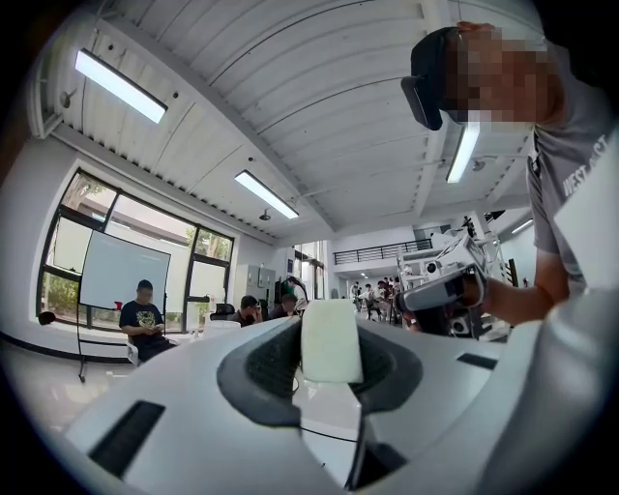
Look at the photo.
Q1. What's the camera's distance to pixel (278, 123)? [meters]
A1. 1.246 meters

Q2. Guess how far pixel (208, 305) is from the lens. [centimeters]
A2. 259.1 centimeters

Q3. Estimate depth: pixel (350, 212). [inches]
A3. 118.2 inches

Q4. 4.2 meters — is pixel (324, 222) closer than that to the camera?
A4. yes

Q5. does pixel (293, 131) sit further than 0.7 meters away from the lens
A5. yes

